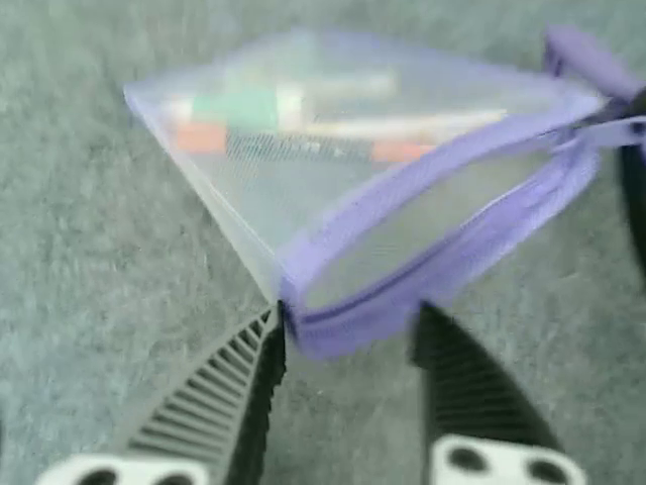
Could you check if the spot at (140, 385) is closer to the camera than 16 in?
Yes.
Give me the depth of the spot at (55, 405). Give it in inches. Roughly is fine.
10 in.
What's the z-distance of the spot at (587, 444) from the camera, in inches? Roughly is fine.
13 in.
Estimate depth: the spot at (493, 291). Give it in inches. Roughly is fine.
13 in.
what is distance of the spot at (236, 59) to the camera
Give it in inches. Roughly is fine.
11 in.
Which is nearer to the camera, would you say: the spot at (571, 356) or the spot at (266, 345)?
The spot at (266, 345).
